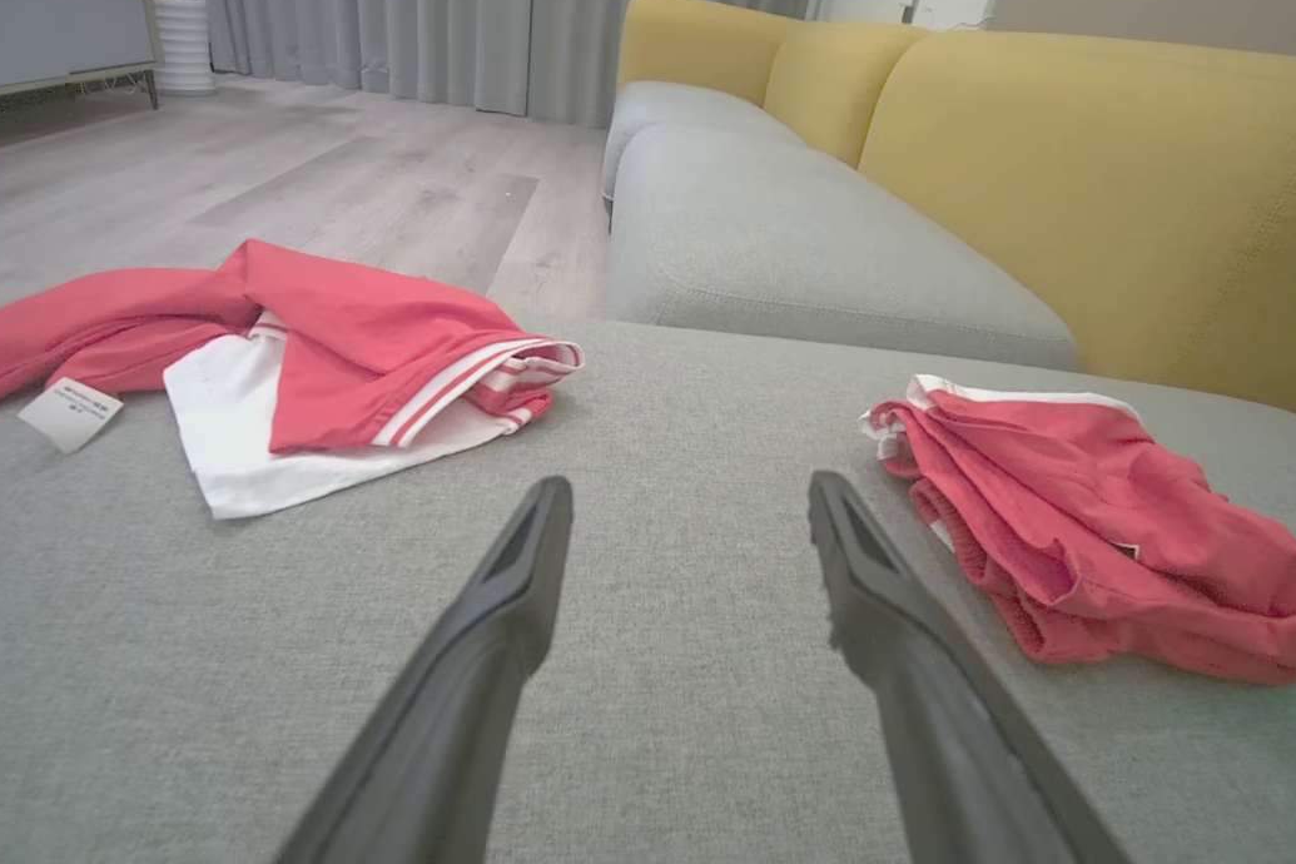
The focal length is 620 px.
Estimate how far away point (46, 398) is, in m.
0.251
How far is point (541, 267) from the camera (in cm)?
156.1
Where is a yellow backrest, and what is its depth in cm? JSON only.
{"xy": [1222, 195], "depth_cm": 64.1}
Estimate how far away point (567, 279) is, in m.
1.519
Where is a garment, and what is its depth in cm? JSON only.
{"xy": [1117, 559], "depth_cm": 22.1}
